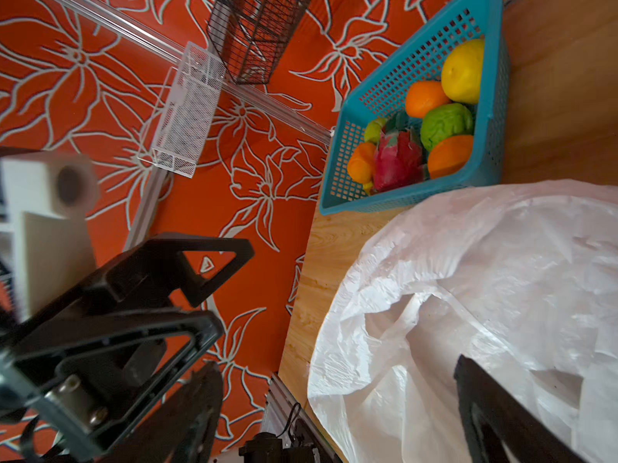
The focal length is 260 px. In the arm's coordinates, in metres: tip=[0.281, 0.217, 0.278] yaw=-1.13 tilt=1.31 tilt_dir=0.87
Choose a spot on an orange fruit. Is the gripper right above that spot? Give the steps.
Orange fruit: at (426, 97)
Spot straight below the gripper: (605, 393)
Error right in the image ≈ -0.028 m
Error up in the image ≈ 0.381 m
Image right, in the arm's axes = (cos(yaw), sin(yaw)) = (cos(-1.13), sin(-1.13)) = (0.427, -0.904)
Image up, in the arm's axes = (-sin(yaw), cos(yaw)) = (0.904, 0.427)
Move = error right · image right + error up · image up = -0.028 · (0.427, -0.904) + 0.381 · (0.904, 0.427) = (0.332, 0.188) m
Goal = tip + move = (0.281, 0.217) + (0.332, 0.188) = (0.613, 0.405) m
Distance to move = √(0.332² + 0.188²) = 0.382 m
Lined up (within 0.02 m)? 0.382 ≥ 0.02, so no
